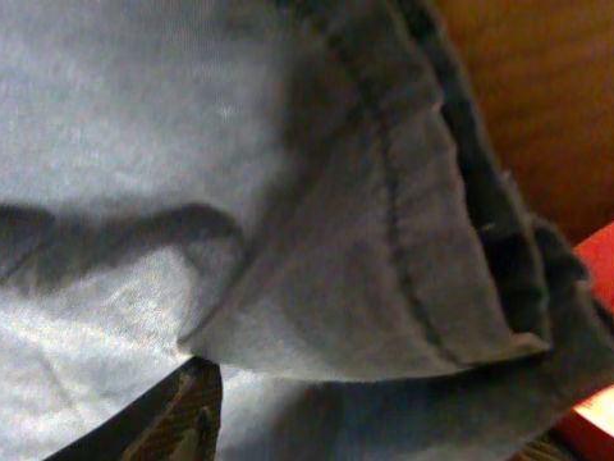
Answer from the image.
<question>Which has the lower depth value, the point at (x=479, y=414) or the point at (x=260, y=63)?</question>
<answer>The point at (x=479, y=414).</answer>
<question>what depth is the point at (x=188, y=411) at</question>
<answer>~7.9 centimetres.</answer>
<question>How far is the point at (x=183, y=255) from where the picture was taken?</question>
<answer>~12.5 centimetres.</answer>
<question>Distance of the point at (x=312, y=260) from the lens?</question>
<answer>~10.5 centimetres.</answer>
<question>Using depth, how far is the point at (x=183, y=255) from the point at (x=479, y=414)?</question>
<answer>~8.9 centimetres.</answer>
<question>Please tell me the depth of the point at (x=220, y=393) as seen from the camera.</question>
<answer>~9.8 centimetres.</answer>
<question>how far is it the point at (x=260, y=63) to the point at (x=188, y=411)</question>
<answer>~7.8 centimetres.</answer>
<question>what depth is the point at (x=73, y=23) at</question>
<answer>~11.1 centimetres.</answer>
